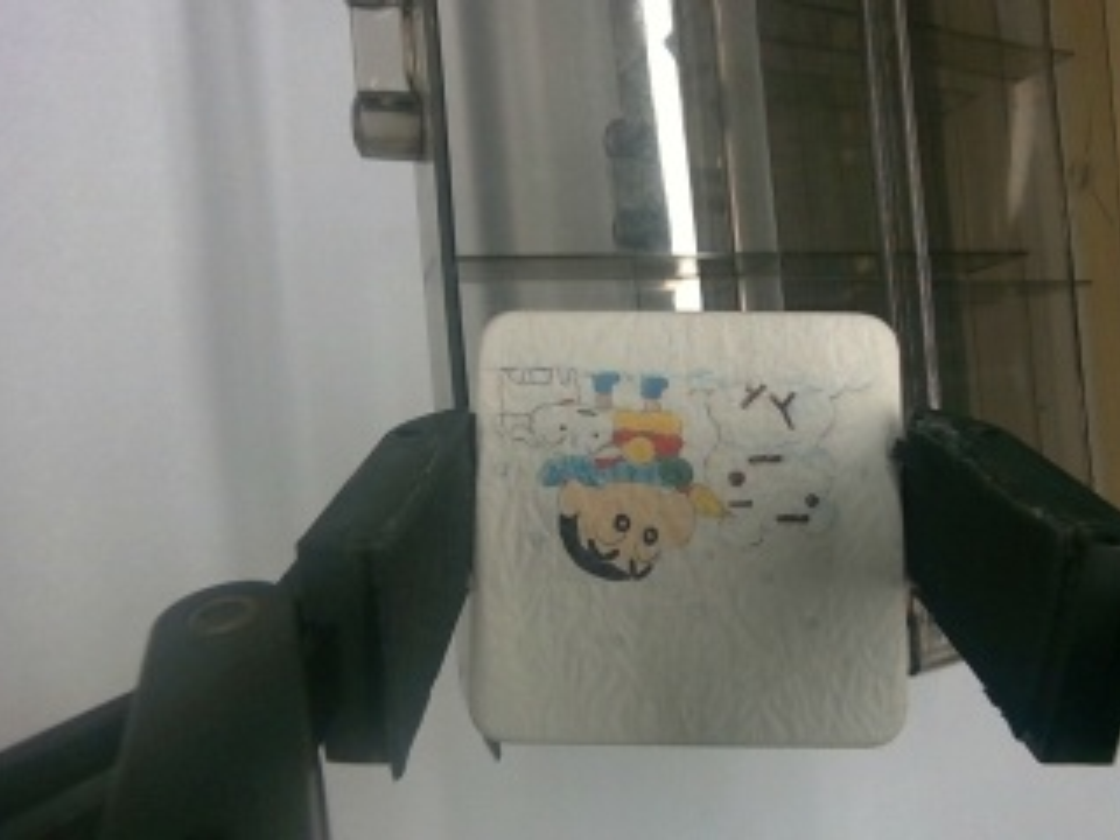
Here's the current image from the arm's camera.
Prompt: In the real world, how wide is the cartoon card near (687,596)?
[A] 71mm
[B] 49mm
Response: B

